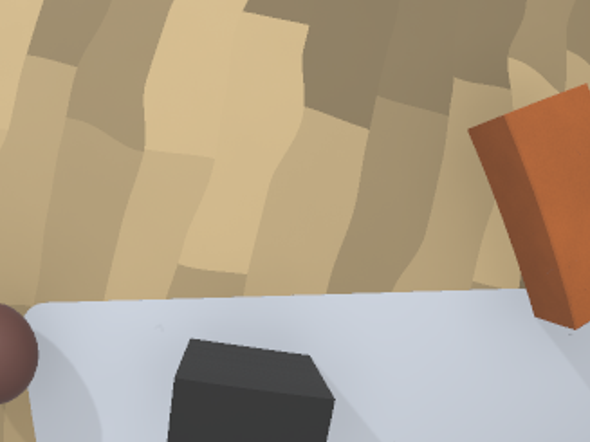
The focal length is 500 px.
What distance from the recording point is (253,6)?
7.62 inches

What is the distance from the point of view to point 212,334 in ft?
0.622

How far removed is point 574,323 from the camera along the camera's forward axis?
6.85 inches

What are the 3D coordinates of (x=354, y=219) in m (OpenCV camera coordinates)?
(0.023, -0.001, 0.197)

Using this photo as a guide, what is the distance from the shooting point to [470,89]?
0.204 meters

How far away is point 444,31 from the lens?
0.665 ft

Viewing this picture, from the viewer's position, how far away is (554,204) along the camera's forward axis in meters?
0.172

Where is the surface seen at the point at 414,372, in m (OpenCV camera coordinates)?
(0.050, 0.062, 0.199)

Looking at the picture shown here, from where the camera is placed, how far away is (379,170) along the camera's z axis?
0.198 metres

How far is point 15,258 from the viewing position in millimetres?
181
